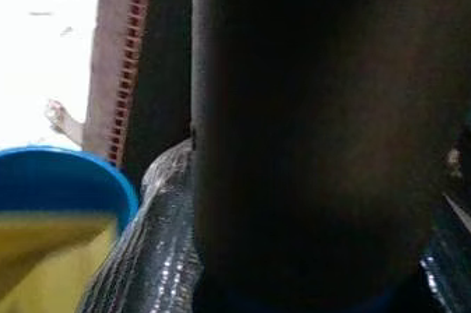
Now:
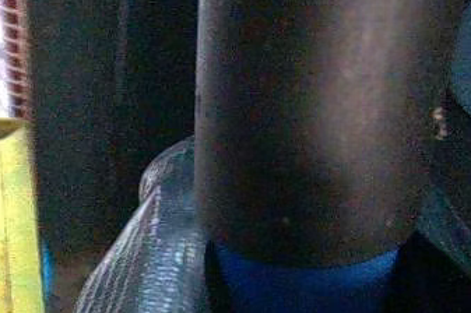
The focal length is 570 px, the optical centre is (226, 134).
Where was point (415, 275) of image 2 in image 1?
on the gripper
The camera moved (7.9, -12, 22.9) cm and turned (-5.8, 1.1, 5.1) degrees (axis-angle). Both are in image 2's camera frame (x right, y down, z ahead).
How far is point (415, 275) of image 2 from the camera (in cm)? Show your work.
In image 1: it moves with the camera, so can't triangulate
Estimated depth ≈ 6.2 cm
